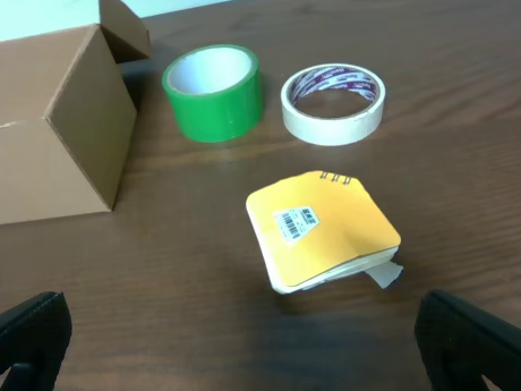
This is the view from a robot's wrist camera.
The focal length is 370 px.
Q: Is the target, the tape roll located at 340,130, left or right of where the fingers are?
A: right
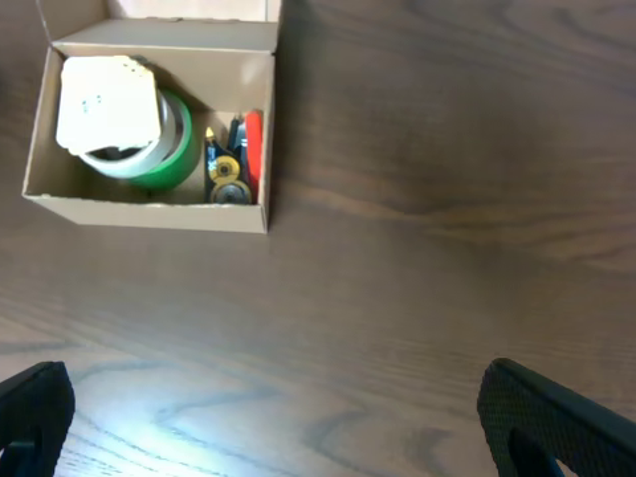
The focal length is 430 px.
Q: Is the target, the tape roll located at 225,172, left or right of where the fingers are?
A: left
